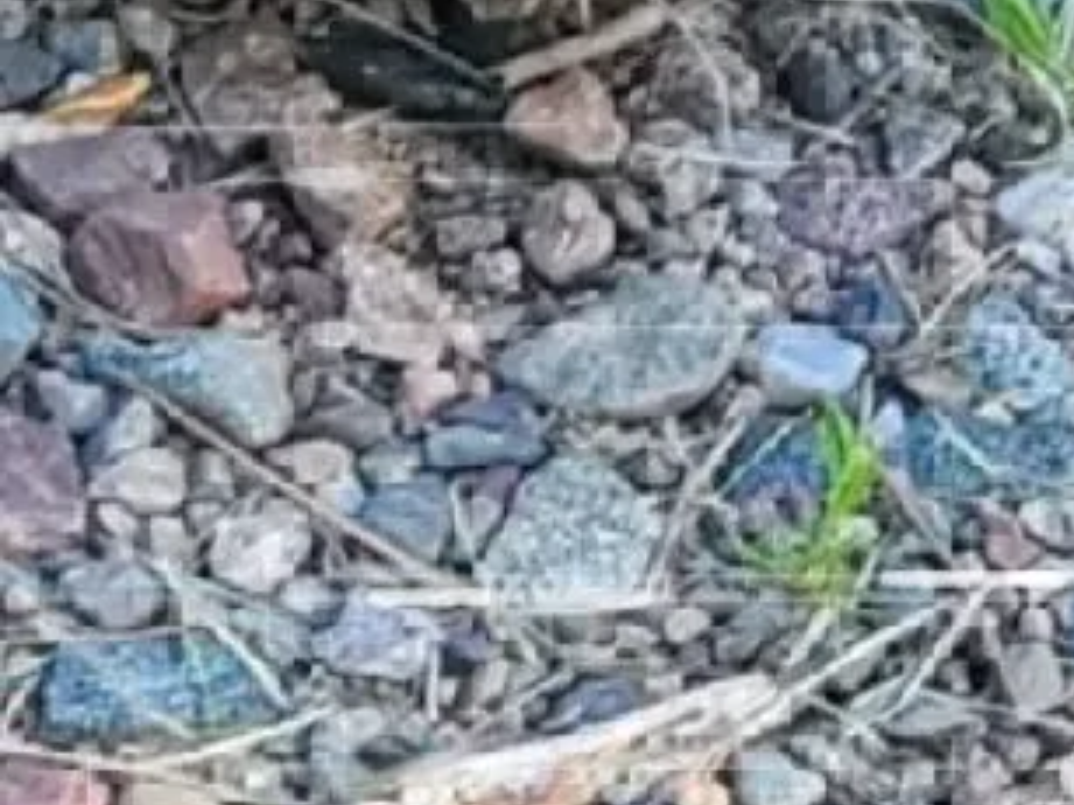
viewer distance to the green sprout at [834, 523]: 36.5 inches
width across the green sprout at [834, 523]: 0.5 inches
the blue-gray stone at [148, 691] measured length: 1.0 inches
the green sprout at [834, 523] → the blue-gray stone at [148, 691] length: 3.2 inches
